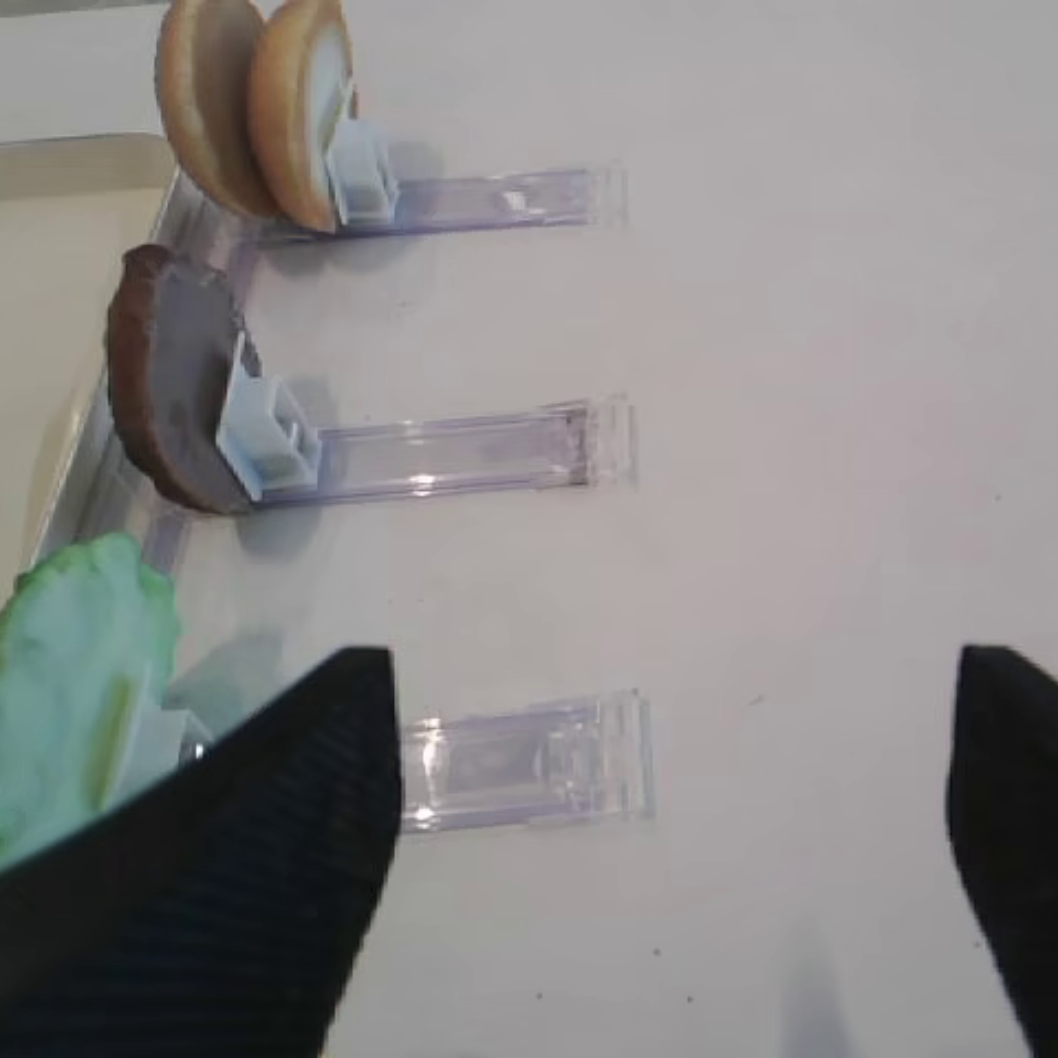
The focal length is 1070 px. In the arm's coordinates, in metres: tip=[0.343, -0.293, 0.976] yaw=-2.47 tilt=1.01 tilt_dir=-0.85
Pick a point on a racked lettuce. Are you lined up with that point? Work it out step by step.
Racked lettuce: at (67, 682)
Spot straight below the gripper: (725, 1042)
Error right in the image ≈ -0.155 m
Error up in the image ≈ 0.068 m
Image right, in the arm's axes = (cos(yaw), sin(yaw)) = (cos(-2.47), sin(-2.47)) = (-0.783, -0.622)
Image up, in the arm's axes = (-sin(yaw), cos(yaw)) = (0.622, -0.783)
Move = error right × image right + error up × image up = -0.155 × (-0.783, -0.622) + 0.068 × (0.622, -0.783) = (0.164, 0.043) m
Goal = tip + move = (0.343, -0.293) + (0.164, 0.043) = (0.507, -0.250) m
Length of the move = √(0.164² + 0.043²) = 0.170 m
Lined up (within 0.02 m)? 0.170 ≥ 0.02, so no
